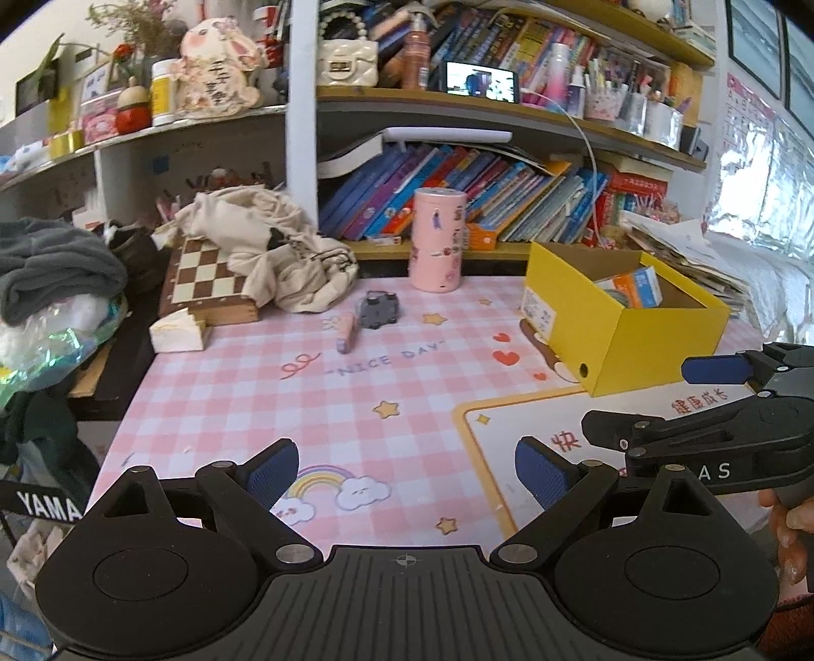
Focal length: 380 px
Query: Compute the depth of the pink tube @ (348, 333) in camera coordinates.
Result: approx. 45.9 centimeters
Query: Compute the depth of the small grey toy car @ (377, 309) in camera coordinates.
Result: approx. 50.1 centimeters
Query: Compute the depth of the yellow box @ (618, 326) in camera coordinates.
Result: approx. 35.6 centimeters
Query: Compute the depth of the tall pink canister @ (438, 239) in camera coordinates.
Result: approx. 56.9 centimeters
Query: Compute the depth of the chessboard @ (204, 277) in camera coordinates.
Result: approx. 48.4 centimeters
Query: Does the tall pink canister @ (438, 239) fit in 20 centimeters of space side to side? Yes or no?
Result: yes
